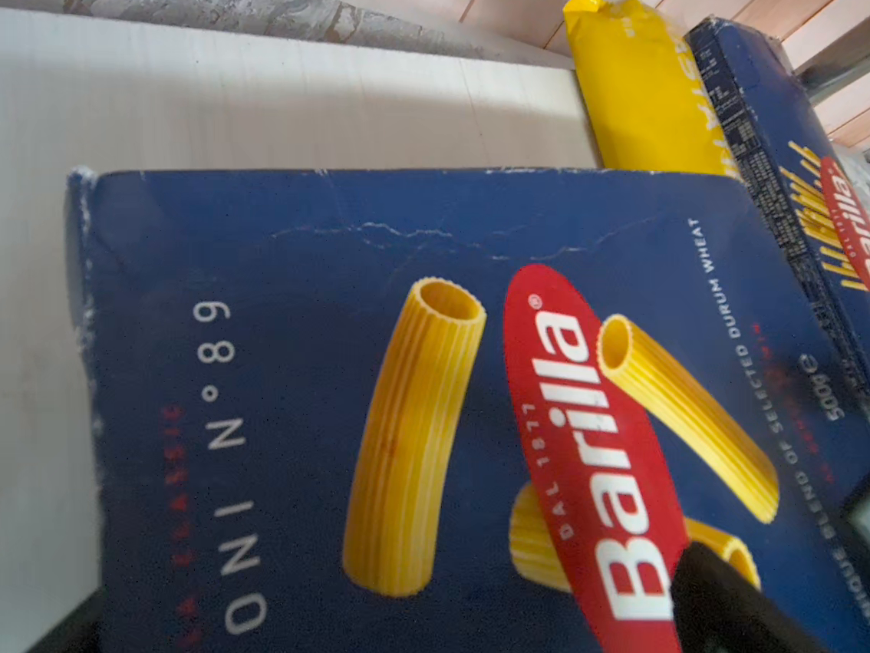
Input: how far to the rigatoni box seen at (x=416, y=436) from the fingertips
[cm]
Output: Something like 2.3 cm.
